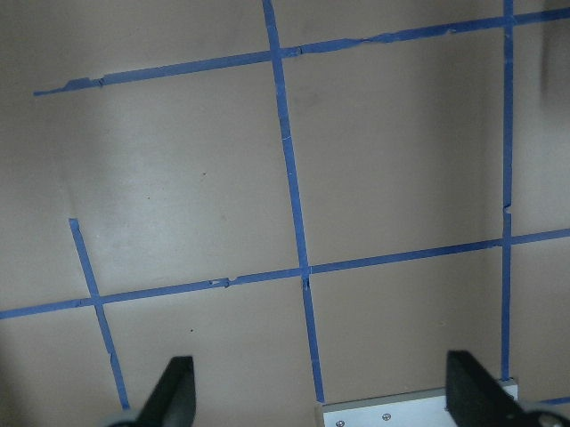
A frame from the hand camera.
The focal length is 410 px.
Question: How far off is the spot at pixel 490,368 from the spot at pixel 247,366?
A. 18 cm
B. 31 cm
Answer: B

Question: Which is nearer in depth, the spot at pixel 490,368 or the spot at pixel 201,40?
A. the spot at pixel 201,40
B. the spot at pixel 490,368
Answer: A

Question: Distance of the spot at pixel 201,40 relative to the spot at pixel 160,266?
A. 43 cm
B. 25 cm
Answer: B

